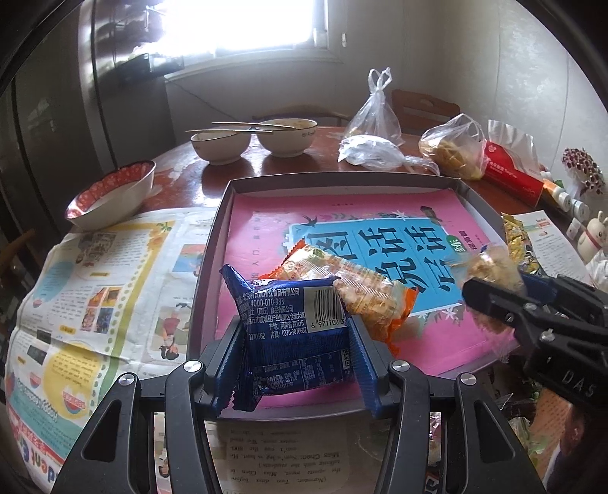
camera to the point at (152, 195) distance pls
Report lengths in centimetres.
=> 31.9 centimetres.
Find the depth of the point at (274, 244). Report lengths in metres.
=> 0.205 metres.
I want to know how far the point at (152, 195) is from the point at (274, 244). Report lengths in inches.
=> 10.4 inches.
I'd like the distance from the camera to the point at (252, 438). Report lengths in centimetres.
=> 10.4 centimetres.
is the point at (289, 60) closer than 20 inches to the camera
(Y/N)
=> N.
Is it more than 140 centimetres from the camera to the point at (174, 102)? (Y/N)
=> N.
